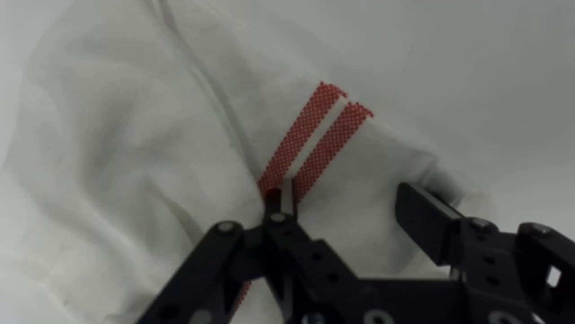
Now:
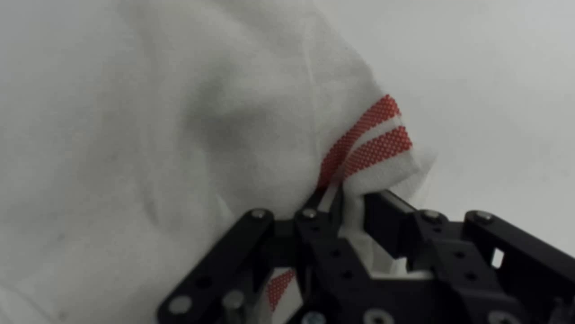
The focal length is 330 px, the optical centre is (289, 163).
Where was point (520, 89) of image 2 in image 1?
out of view
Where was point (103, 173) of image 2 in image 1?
out of view
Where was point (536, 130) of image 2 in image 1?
out of view
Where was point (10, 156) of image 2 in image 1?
out of view
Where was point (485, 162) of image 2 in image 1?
out of view
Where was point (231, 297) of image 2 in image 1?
on the gripper
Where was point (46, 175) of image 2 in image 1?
out of view
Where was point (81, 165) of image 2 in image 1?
out of view
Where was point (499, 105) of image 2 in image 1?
out of view
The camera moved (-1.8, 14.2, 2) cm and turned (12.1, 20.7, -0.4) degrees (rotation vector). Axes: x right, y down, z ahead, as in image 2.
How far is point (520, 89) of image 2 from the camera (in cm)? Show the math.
In image 1: out of view, so can't triangulate
Depth by eye ≈ 19.9 cm
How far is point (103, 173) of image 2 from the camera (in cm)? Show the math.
In image 1: out of view, so can't triangulate
Depth by eye ≈ 13.0 cm
